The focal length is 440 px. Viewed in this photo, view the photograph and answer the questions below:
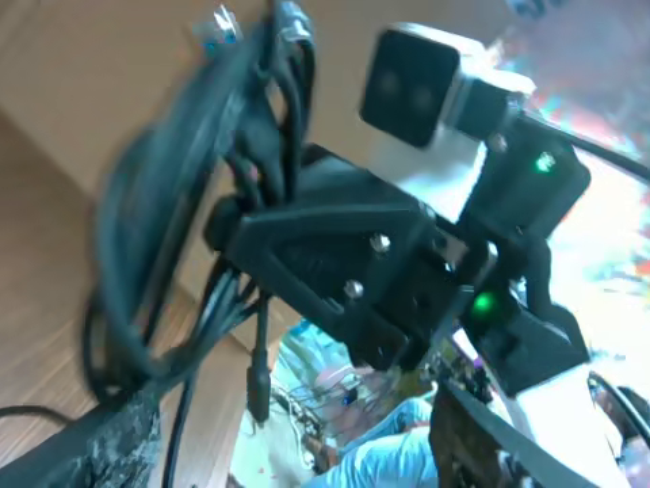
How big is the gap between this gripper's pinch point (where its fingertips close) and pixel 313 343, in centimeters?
272.7

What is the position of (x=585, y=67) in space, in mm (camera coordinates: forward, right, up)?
(2234, 1293, 879)

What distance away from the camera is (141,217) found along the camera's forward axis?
8.9cm

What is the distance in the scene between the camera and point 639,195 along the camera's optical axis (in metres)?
2.41

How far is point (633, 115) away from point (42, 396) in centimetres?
274.6

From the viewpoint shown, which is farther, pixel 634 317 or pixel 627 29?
pixel 634 317

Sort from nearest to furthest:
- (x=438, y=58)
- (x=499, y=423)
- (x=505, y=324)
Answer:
1. (x=499, y=423)
2. (x=438, y=58)
3. (x=505, y=324)

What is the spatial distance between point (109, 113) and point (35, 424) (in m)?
0.57

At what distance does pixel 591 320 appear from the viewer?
102.49 inches

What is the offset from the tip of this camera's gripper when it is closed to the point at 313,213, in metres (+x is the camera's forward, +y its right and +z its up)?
(0.049, 0.002, 0.044)

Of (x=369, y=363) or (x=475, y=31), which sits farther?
(x=475, y=31)

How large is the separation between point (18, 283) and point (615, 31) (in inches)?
104.97

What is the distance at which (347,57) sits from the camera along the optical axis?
0.77m

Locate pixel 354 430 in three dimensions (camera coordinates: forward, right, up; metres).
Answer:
(2.780, 0.181, -1.179)

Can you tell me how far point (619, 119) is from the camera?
7.561 ft

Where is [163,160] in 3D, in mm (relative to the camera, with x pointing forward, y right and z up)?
(91, -34, 18)

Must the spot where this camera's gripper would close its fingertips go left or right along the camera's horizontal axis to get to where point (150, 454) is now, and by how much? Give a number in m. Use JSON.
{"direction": "left", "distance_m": 0.029}

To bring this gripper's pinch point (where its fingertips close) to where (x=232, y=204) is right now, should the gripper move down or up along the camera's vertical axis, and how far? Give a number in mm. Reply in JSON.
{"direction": "up", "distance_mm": 46}

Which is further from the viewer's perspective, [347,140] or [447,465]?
[347,140]

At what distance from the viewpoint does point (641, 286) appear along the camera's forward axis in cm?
253.3

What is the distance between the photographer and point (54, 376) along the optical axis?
50.9 cm

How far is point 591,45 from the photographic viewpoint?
220.4cm

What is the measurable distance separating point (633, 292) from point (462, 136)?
2.91m

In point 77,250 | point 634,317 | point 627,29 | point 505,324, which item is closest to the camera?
point 505,324

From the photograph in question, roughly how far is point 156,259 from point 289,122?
2.17 inches

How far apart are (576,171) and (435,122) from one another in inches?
3.68

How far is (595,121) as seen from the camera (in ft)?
7.58
